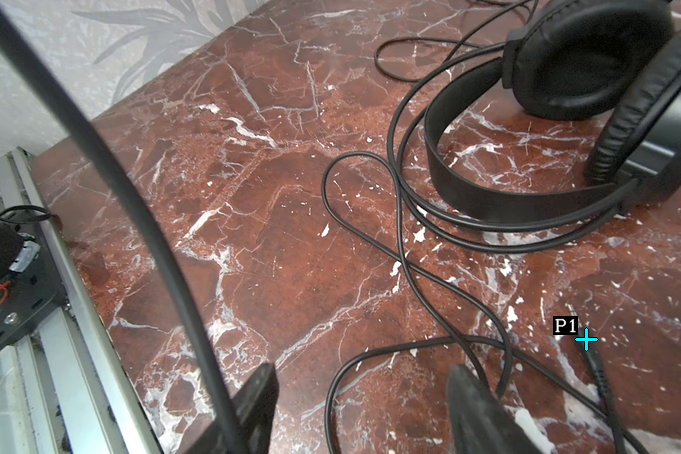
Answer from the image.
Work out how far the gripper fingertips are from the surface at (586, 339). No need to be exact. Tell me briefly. Around 0.15 m, I'd say.
